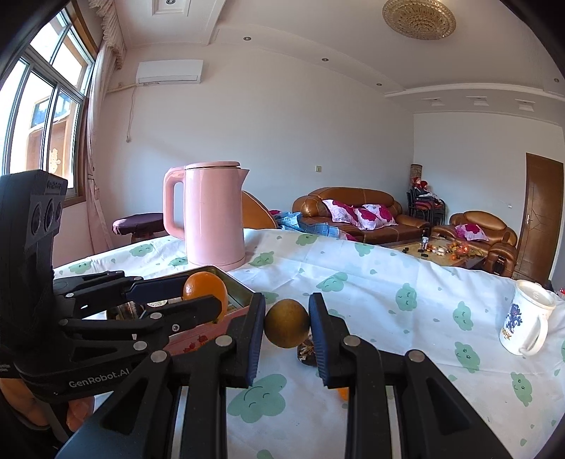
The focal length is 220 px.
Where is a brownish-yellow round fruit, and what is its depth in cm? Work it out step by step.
Pixel: (287, 321)
Opposite edges: (271, 306), (302, 342)
Size in pixels = √((302 − 271)² + (342 − 306)²) = 48 px
Real size ≈ 2.5 cm
Depth = focal length × real size / size in pixels = 220 × 2.5 / 48 = 11.5 cm
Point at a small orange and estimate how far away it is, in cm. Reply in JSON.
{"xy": [201, 284], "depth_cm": 14.9}
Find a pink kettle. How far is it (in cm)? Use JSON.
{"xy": [212, 231], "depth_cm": 42.8}
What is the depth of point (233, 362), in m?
0.07
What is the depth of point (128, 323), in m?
0.09
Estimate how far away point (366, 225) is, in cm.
256.2
